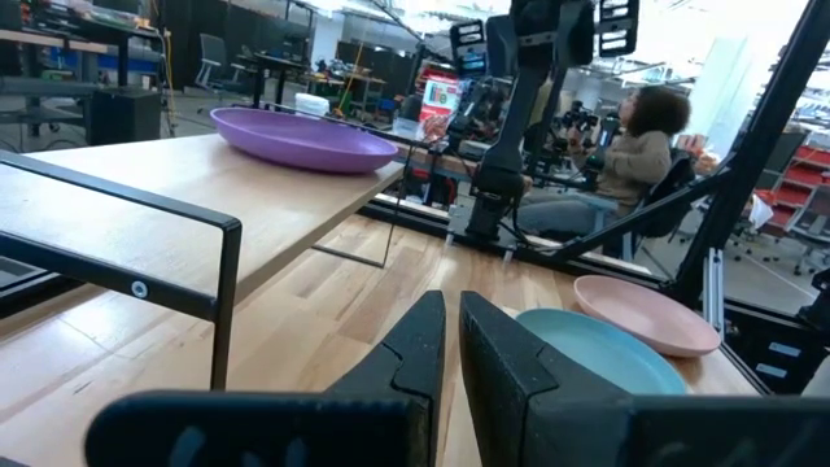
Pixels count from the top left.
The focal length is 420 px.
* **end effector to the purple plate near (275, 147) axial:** 28.6 cm
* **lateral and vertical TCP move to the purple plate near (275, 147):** 14.0 cm left and 0.2 cm up
